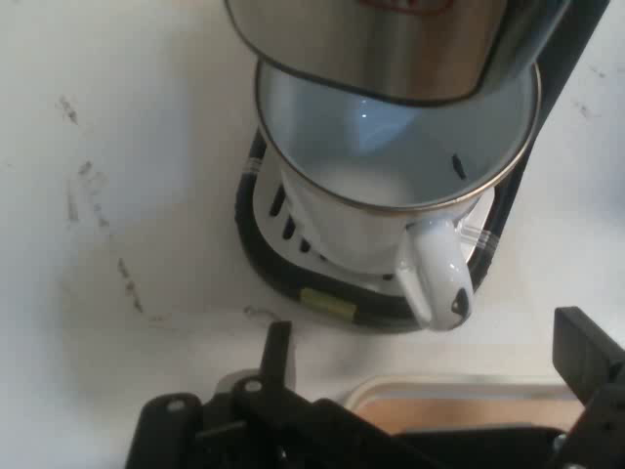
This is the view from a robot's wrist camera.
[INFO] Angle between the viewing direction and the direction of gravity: 21 degrees
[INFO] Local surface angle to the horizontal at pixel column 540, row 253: 0 degrees
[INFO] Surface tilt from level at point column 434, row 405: 1 degree
